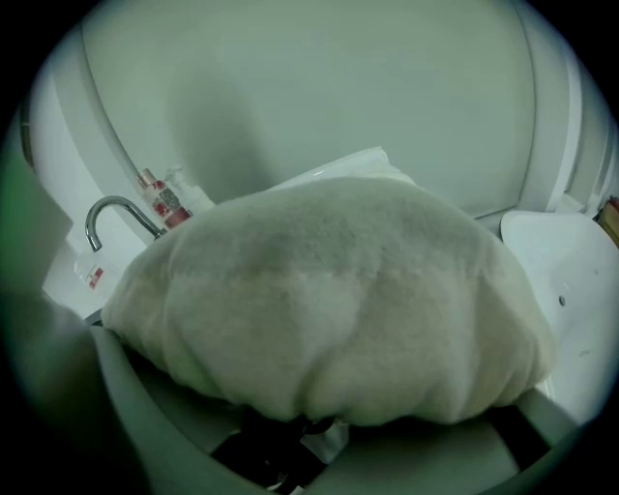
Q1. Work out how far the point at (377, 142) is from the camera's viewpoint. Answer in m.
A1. 0.305 meters

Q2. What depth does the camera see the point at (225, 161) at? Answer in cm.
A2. 34.7 centimeters

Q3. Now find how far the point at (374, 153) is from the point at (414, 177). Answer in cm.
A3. 25.6 centimeters

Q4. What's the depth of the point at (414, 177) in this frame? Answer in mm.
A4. 354 millimeters

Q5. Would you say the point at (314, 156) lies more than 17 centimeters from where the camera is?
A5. yep

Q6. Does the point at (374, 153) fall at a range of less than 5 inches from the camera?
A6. nope

